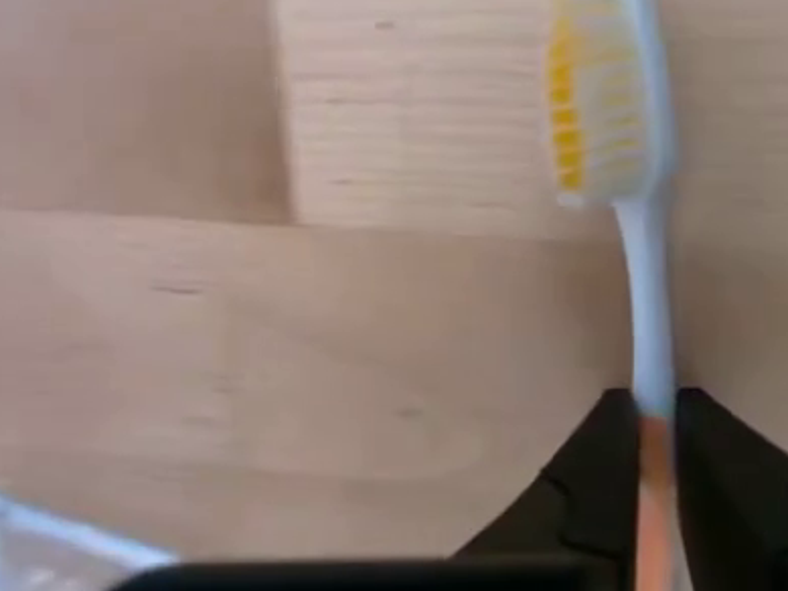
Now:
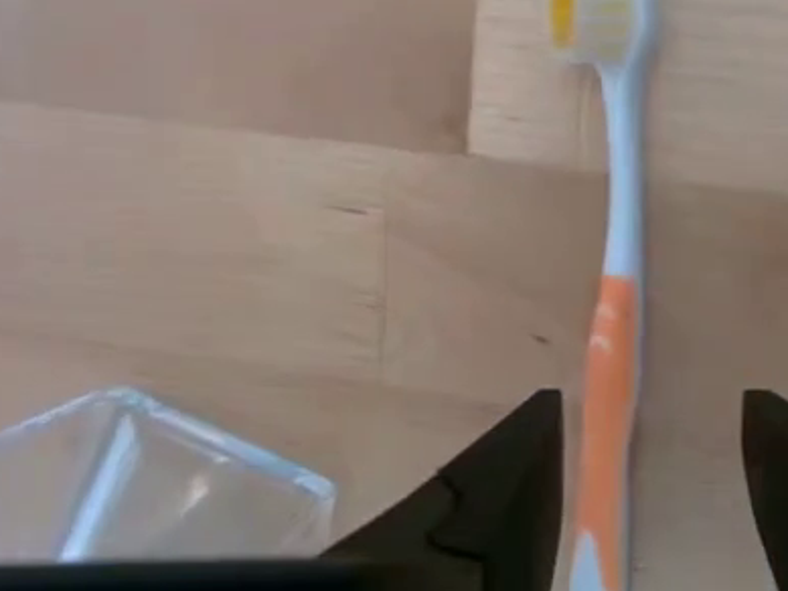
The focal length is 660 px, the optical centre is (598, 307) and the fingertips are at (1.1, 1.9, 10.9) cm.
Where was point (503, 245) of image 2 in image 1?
[353, 319]
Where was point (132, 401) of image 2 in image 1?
out of view
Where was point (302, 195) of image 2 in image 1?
[124, 277]
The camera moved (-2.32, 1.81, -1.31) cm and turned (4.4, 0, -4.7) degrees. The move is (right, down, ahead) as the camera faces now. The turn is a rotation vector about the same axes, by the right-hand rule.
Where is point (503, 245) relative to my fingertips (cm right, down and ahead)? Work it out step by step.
Same point in image 1: (353, 319)
Lens distortion: small
Without the rotation = (353, 319) rotated by (-4.4, 0, 4.7) degrees = (350, 350)
Parallax in x = 350 − 503 = -153 px
Pixels from centre = 350 − 598 = -248 px
Depth = (focal length × move right − pixels from centre × move ahead) / parallax = (660 × (-2.32) − (-248) × (-1.31)) / (-153) = (-1531.2 − 324.88) / (-153) = -1856.08 / (-153) = 12.1 cm
Right of the camera = (x − centre x) × depth / focal length = (503 − 598) × 12.1 / 660 = -1.7 cm
Down from the camera = (y − centre y) × depth / focal length = (245 − 307) × 12.1 / 660 = -1.1 cm
From the fingertips = (right, down, depth) − fingertips = (-1.7, -1.1, 12.1) − (1.1, 1.9, 10.9) = (-2.8, -3.0, 1.2) cm
Between the fingers? no
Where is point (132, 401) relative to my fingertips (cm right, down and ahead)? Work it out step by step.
Same point in image 1: out of view, so can't triangulate
Depth ≈ 13.7 cm
Right of the camera = (x − centre x) × depth / focal length = (132 − 598) × 13.7 / 660 = -9.7 cm
Down from the camera = (y − centre y) × depth / focal length = (401 − 307) × 13.7 / 660 = 2.0 cm
From the fingertips = (right, down, depth) − fingertips = (-9.7, 2.0, 13.7) − (1.1, 1.9, 10.9) = (-10.8, 0.1, 2.8) cm
Between the fingers? no
